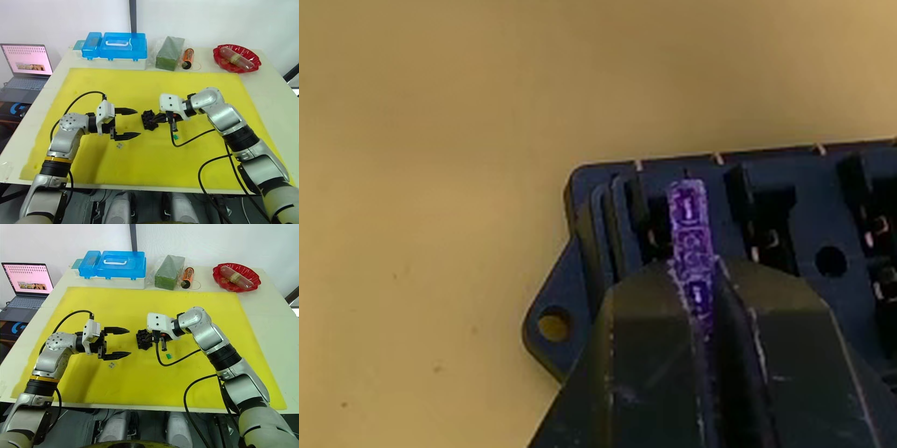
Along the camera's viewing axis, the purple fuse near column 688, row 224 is 105 millimeters out.
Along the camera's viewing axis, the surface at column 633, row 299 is 83 millimeters out.
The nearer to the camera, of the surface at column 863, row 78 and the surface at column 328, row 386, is the surface at column 328, row 386.
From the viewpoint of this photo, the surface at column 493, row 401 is 132 millimeters away.
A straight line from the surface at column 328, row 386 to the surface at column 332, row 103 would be 47 millimeters long.
